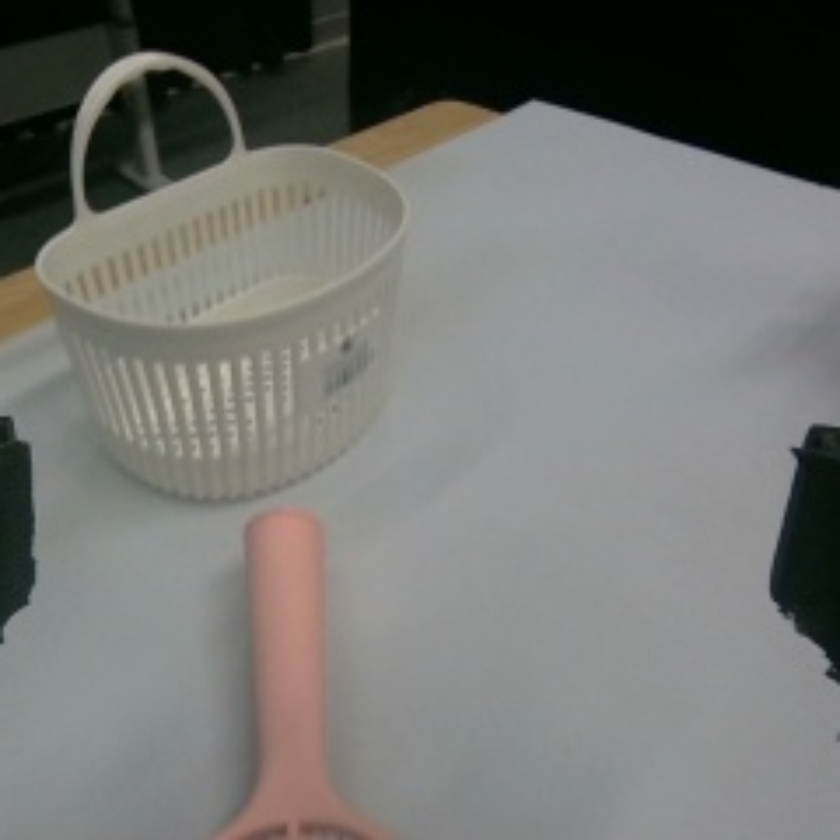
grip width for the handle at (x=285, y=533): 0.8 inches
the handle at (x=285, y=533) to the basket at (x=218, y=285) dist: 6.3 inches
the handle at (x=285, y=533) len: 3.8 inches
nearer the camera, the handle at (x=285, y=533) or the basket at (x=218, y=285): The handle
